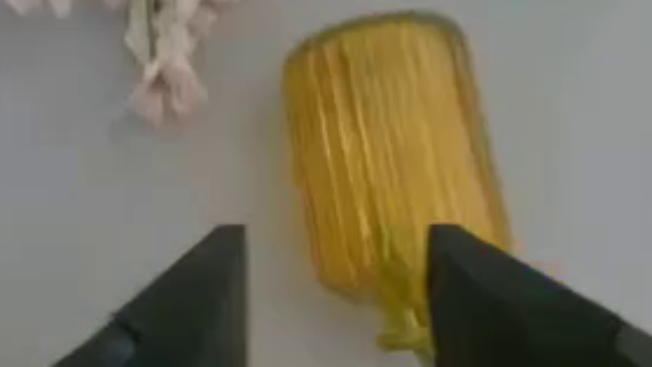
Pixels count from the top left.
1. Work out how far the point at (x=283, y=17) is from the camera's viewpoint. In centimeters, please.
27.2 cm, roughly.
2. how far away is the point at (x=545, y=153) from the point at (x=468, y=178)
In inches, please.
Best guess: 3.6 in.
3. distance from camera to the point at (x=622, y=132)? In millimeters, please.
I'd say 311 mm.
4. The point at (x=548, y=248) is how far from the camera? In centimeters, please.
It's about 28.7 cm away.
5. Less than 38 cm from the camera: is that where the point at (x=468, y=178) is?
Yes
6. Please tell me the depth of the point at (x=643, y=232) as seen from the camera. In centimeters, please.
30.2 cm or so.
